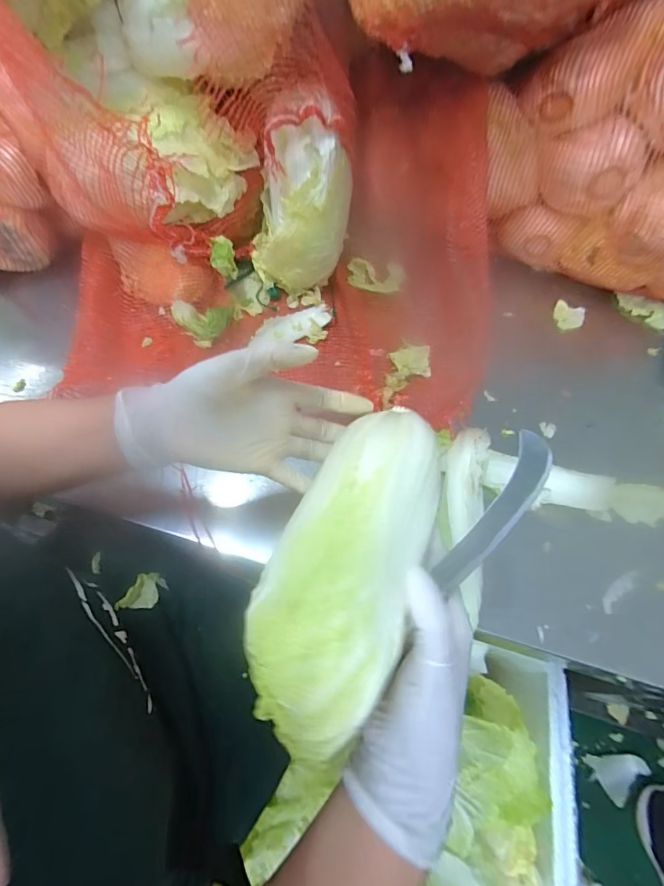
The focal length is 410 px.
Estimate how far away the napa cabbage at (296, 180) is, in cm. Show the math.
Edges: (319, 89), (298, 296)
Physical size: about 25.1 cm
Apparent size = sqrt((319 - 298)^2 + (296 - 89)^2) = 208 px
Depth = focal length * physical size / apparent size = 410 * 25.1 / 208 = 49.5 cm
